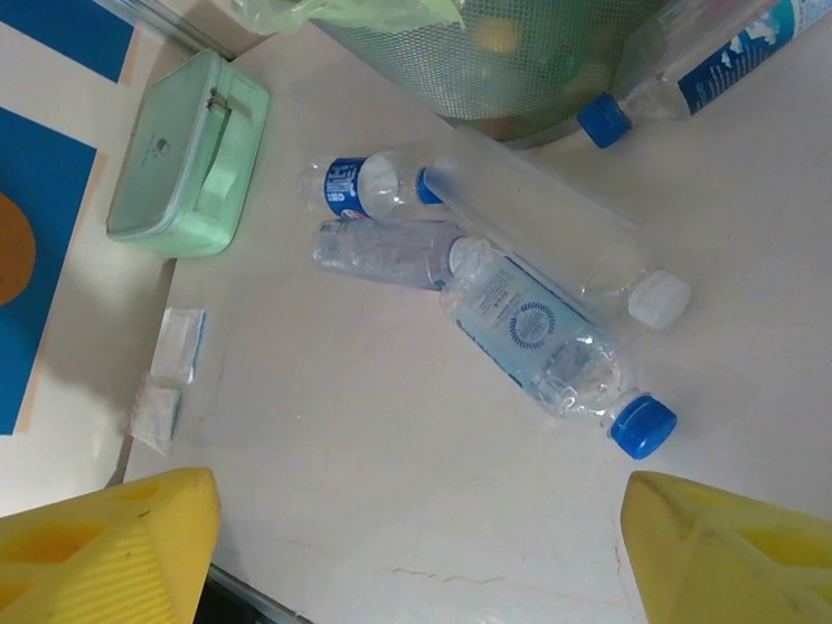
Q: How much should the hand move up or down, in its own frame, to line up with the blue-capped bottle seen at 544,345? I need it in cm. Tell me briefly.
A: The gripper should go 7.6cm down.
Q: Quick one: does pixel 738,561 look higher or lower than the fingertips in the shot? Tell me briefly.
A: In the shot, pixel 738,561 appears lower than the fingertips.
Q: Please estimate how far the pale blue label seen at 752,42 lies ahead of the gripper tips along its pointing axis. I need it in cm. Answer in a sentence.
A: The remaining forward travel before the fingers are even with the pale blue label seen at 752,42 is 25.0cm.
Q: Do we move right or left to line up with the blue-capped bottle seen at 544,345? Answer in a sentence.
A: For alignment with the blue-capped bottle seen at 544,345, the direction of travel is right.
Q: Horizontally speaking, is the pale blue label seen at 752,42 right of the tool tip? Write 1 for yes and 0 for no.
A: 1
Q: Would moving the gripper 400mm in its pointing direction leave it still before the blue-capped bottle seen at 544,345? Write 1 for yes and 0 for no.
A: 0
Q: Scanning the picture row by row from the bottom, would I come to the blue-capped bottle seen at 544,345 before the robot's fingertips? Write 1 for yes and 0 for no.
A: 0.
